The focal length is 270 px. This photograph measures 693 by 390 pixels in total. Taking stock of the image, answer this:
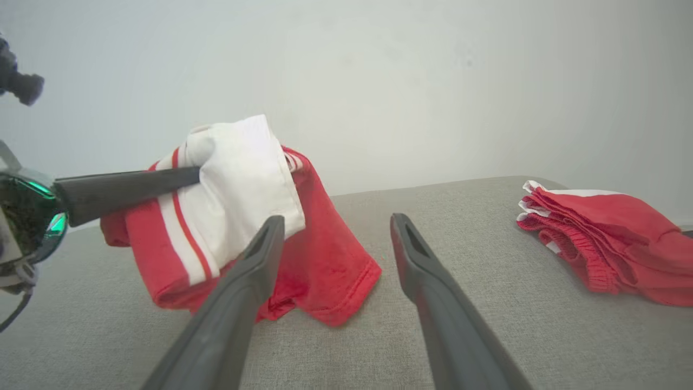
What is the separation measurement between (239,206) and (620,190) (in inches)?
35.81

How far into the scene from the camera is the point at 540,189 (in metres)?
0.304

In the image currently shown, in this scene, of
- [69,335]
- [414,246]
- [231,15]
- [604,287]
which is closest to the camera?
[414,246]

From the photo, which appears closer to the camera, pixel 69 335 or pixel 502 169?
pixel 69 335

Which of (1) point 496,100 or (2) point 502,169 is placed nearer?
(1) point 496,100

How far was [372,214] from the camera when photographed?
41.1cm

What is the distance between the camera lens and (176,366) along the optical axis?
53 millimetres

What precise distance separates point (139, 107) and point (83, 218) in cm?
63.1

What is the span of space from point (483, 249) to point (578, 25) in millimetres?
562

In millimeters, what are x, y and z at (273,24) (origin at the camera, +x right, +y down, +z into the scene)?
(-150, -383, 529)

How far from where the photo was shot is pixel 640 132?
58.3cm

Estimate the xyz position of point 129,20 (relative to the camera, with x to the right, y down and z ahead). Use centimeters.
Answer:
(-46.2, -40.8, 53.5)

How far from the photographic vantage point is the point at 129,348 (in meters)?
0.244

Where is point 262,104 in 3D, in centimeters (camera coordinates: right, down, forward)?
(-19.0, -24.6, 59.4)

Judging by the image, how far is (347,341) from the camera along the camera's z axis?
224 mm

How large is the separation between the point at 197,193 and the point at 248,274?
134 millimetres

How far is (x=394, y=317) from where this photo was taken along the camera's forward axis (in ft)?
0.781

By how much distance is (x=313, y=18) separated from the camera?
1.715ft

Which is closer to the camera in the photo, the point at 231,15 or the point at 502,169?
the point at 231,15

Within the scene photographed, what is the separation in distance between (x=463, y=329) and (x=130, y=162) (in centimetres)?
84.9

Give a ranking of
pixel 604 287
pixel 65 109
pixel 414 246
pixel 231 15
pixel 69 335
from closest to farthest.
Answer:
pixel 414 246 → pixel 604 287 → pixel 69 335 → pixel 231 15 → pixel 65 109

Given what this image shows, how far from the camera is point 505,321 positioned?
222 millimetres

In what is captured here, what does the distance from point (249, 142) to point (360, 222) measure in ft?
0.760
